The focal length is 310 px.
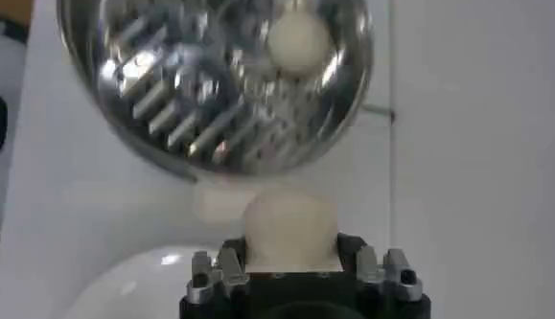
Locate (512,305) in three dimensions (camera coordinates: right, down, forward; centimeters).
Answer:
(29.0, 18.0, 37.5)

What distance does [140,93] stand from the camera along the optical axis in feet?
1.084

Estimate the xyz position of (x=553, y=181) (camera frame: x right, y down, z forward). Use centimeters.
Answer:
(30.5, 2.4, 34.0)

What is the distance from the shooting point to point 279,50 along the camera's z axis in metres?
0.362

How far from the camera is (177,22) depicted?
353mm

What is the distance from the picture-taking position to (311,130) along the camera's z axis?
0.372 metres

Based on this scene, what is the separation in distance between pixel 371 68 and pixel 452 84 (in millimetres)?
225

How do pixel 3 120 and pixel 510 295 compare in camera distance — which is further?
pixel 3 120

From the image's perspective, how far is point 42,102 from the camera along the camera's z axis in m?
0.438

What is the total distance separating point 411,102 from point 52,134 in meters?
0.576

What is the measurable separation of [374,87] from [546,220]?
34.1cm

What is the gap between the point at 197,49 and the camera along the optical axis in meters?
0.356

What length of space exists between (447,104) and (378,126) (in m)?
0.122

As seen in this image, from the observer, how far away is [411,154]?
55.6 cm

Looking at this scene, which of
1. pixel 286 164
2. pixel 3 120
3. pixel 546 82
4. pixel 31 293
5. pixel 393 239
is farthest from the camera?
pixel 3 120

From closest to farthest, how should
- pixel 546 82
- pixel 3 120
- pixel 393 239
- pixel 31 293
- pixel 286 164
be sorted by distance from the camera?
pixel 286 164 < pixel 546 82 < pixel 31 293 < pixel 393 239 < pixel 3 120

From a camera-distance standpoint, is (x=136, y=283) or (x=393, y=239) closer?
(x=136, y=283)

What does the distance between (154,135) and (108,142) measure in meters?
0.170

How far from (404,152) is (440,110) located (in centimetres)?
10.2

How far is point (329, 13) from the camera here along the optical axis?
370mm

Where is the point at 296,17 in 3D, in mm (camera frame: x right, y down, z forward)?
(22, -160, 357)

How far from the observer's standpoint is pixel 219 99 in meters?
0.356

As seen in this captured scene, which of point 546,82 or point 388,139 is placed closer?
point 546,82
